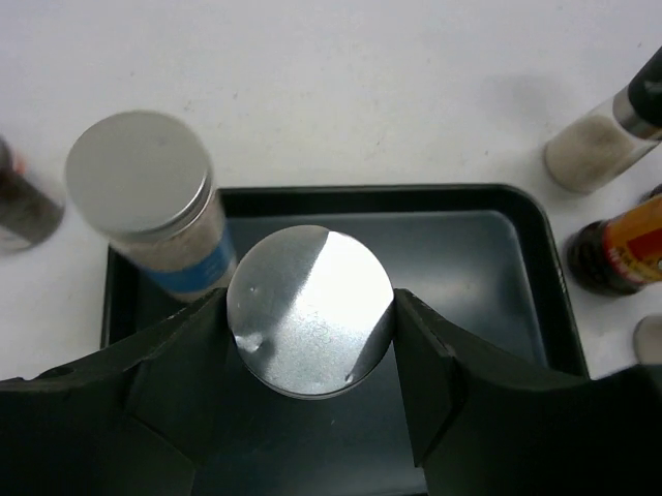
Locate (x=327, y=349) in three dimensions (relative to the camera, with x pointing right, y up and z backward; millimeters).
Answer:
(1, -31, -132)

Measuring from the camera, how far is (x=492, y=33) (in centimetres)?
42.2

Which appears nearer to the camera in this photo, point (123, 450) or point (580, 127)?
point (123, 450)

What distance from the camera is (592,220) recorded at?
1.196 feet

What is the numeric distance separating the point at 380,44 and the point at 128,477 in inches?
16.46

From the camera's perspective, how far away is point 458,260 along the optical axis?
33.5 cm

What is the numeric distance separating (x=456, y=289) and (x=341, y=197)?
119mm

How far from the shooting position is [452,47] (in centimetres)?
40.8

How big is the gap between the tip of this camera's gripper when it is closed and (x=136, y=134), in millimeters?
104

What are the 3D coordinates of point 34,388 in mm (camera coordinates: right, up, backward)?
(-39, -18, -54)

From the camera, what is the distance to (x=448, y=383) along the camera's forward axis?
0.082 metres

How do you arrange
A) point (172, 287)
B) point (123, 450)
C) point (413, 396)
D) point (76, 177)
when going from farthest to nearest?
point (172, 287) > point (76, 177) > point (413, 396) > point (123, 450)

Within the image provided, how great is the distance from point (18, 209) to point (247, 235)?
15.2 cm

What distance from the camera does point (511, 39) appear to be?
0.422 metres

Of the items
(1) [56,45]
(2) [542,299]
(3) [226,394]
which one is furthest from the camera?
(1) [56,45]

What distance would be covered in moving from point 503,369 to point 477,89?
38.9 cm

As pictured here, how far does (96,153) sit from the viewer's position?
0.550 ft

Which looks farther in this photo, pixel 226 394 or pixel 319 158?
pixel 319 158

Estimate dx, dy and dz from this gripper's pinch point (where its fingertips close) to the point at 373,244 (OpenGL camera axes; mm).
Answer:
(46, 24, -181)

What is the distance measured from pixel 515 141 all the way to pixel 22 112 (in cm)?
43.6

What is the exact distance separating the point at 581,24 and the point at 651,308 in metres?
0.318

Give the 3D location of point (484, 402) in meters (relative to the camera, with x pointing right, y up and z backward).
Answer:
(0.026, -0.024, -0.063)

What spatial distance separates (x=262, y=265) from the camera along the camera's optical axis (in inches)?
5.42

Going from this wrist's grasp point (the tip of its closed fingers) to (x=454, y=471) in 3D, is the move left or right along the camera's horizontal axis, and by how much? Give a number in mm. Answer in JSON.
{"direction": "right", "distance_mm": 31}

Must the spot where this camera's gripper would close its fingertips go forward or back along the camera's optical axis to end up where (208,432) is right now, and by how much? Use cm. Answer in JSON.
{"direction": "back", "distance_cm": 2.7}

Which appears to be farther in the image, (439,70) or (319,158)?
(439,70)

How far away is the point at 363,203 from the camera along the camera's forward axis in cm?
32.7
